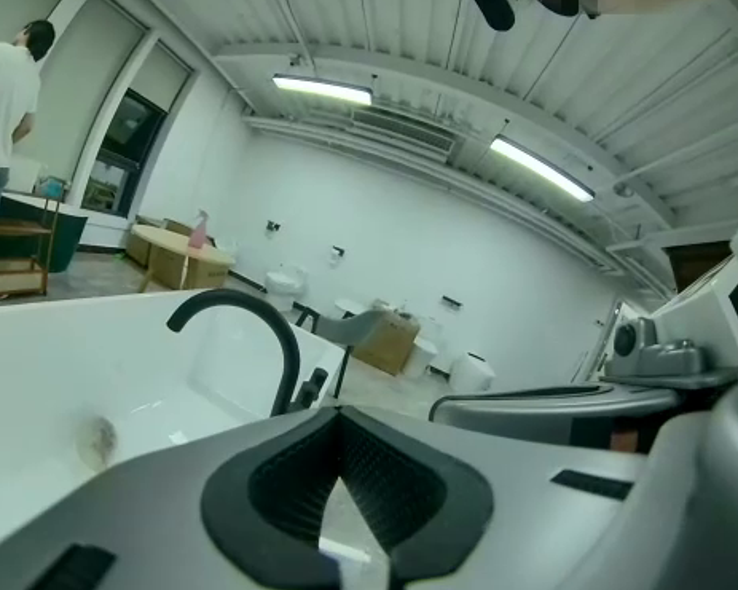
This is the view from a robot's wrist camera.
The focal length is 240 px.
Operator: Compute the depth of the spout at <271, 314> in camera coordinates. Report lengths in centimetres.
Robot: Maybe 31.4cm.
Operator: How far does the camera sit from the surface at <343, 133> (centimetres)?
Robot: I'd estimate 278.2cm.
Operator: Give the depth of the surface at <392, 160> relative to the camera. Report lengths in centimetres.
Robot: I'd estimate 288.3cm.
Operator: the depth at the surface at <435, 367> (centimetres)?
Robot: It's 336.1cm away.
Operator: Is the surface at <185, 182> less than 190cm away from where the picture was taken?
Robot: no
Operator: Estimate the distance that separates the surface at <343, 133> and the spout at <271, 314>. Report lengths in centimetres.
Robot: Approximately 326.2cm.
